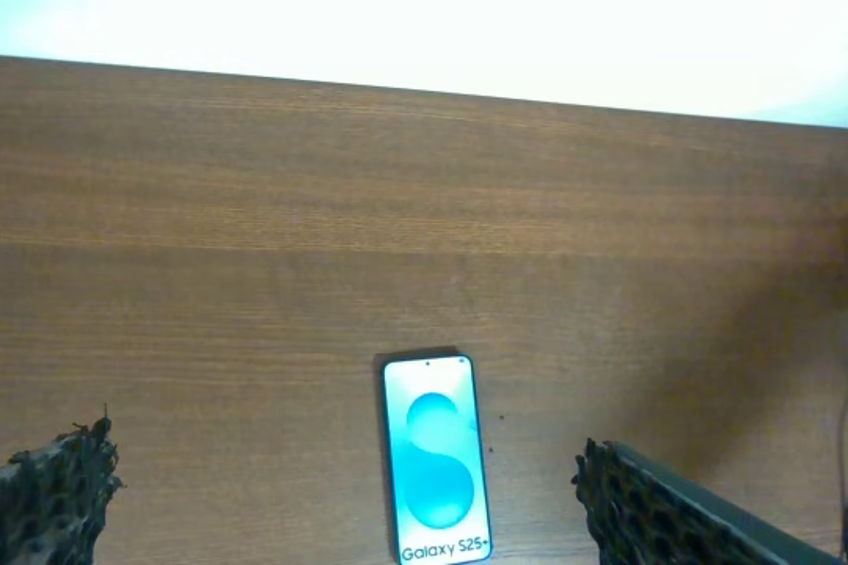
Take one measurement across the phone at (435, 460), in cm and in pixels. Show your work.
Actual size: about 7.4 cm
Edges: (390, 465), (482, 456)
Size in the image = sqrt((482 - 390)^2 + (465 - 456)^2) = 92 px
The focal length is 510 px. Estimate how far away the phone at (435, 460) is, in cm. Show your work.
Distance = focal length * actual size / size in the image = 510 * 7.4 / 92 = 41.0 cm
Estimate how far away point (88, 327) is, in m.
0.37
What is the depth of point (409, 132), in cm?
44.7
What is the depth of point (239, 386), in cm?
38.6
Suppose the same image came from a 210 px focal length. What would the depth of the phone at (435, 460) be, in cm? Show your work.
Distance = focal length * actual size / size in the image = 210 * 7.4 / 92 = 16.9 cm
